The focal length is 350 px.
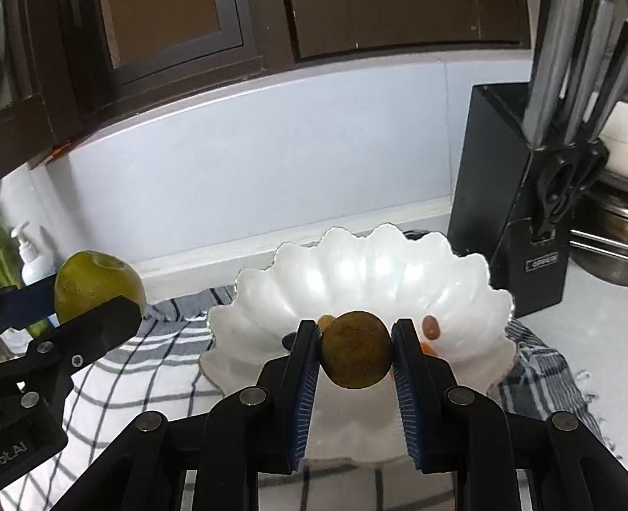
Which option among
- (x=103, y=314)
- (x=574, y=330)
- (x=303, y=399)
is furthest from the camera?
(x=574, y=330)

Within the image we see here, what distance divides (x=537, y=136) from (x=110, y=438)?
1.624 ft

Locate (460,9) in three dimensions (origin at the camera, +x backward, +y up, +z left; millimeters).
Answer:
(-369, 340, -193)

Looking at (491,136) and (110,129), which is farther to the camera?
(110,129)

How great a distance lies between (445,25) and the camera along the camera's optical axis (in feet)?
1.26

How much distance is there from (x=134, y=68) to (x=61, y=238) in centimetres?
28.8

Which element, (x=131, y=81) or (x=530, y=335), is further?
(x=131, y=81)

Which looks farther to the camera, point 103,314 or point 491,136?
point 491,136

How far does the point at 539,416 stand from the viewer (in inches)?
9.22

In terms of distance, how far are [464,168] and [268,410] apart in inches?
13.51

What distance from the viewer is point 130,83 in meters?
0.46

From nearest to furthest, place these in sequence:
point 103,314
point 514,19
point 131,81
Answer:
point 103,314, point 514,19, point 131,81

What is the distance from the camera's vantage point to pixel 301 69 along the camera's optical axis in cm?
40.2

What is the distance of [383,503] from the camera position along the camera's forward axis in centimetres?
21.8

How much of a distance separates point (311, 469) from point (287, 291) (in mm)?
203

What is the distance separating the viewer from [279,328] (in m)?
0.38

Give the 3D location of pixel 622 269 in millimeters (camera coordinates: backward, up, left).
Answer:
(-302, -24, -366)

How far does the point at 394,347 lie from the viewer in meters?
0.11

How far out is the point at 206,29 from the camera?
1.440 feet

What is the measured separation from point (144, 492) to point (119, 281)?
11.1 centimetres

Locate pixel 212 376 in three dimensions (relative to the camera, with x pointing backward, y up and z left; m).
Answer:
(-0.281, -0.103, 0.088)

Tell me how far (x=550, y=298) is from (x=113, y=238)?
22.44 inches

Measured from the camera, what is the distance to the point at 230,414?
7.2cm
